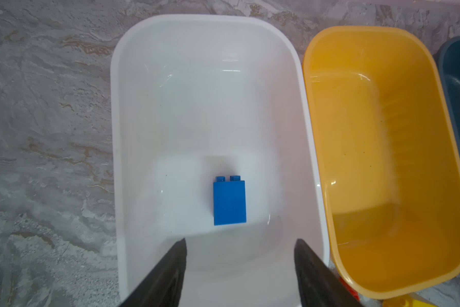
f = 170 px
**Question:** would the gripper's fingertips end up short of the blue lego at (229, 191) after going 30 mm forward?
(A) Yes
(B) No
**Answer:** A

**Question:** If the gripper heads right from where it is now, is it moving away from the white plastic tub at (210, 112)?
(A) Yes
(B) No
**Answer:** A

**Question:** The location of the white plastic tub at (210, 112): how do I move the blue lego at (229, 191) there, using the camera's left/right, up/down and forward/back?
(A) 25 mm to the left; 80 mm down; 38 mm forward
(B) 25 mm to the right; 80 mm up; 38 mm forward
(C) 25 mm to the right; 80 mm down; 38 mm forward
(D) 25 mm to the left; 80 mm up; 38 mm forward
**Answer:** D

